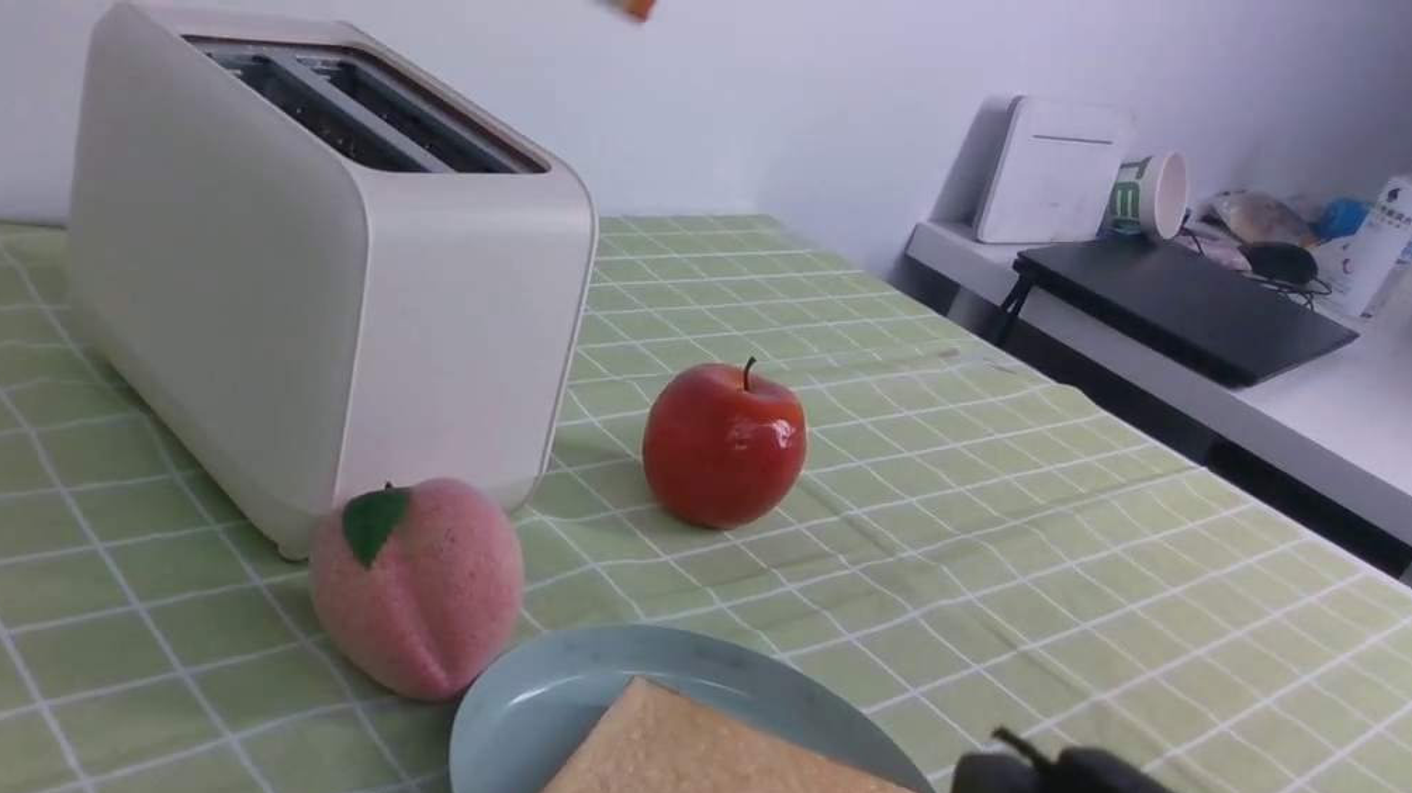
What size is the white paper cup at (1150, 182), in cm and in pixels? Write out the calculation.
Physical size ≈ 7.8 cm
Edges: (1141, 230), (1157, 154)
Apparent size = sqrt((1157 - 1141)^2 + (230 - 154)^2) = 78 px
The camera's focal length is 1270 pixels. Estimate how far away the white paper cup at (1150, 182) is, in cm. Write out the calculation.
Distance = focal length * physical size / apparent size = 1270 * 7.8 / 78 = 127.0 cm
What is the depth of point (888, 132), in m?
1.153
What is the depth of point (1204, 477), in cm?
86.5
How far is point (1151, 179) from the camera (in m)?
1.349
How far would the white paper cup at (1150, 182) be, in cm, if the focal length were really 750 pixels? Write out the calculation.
Distance = focal length * physical size / apparent size = 750 * 7.8 / 78 = 75.0 cm
